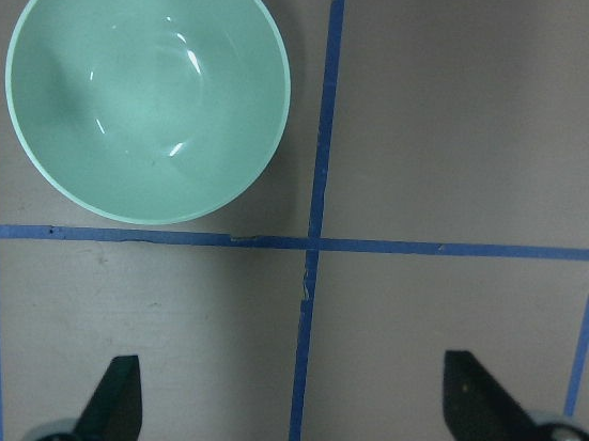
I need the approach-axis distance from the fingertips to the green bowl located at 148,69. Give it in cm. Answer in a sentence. The gripper's remaining advance to be level with the green bowl located at 148,69 is 19 cm.
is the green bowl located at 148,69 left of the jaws yep
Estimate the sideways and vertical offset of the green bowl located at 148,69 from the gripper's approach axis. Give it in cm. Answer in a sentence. To line the gripper up with the green bowl located at 148,69 in its own frame, it should move 8 cm left and 12 cm up.
